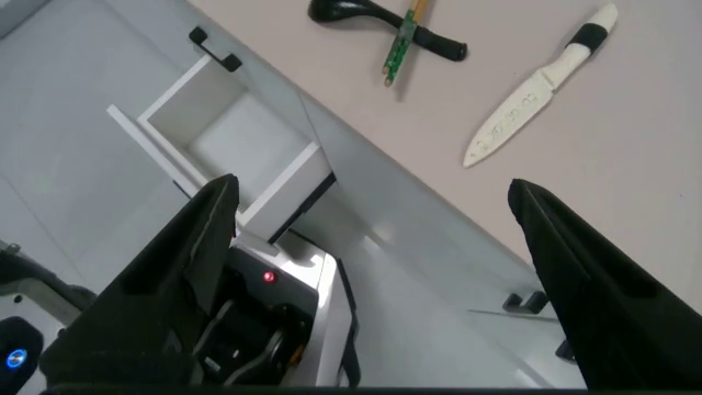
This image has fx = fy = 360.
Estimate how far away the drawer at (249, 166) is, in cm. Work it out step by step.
Actual size ≈ 35.6 cm
Edge pixels: (172, 86), (295, 214)
Apparent size = √((295 − 172)² + (214 − 86)²) = 178 px
Distance from the camera = focal length × actual size / apparent size = 360 × 35.6 / 178 = 72.0 cm
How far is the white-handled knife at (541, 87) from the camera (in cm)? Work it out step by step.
Actual size ≈ 2.7 cm
Edge pixels: (530, 77), (551, 97)
Apparent size = √((551 − 530)² + (97 − 77)²) = 29 px
Distance from the camera = focal length × actual size / apparent size = 360 × 2.7 / 29 = 33.5 cm
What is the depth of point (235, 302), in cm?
91.1
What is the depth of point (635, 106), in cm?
31.6
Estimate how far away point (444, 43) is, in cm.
33.8
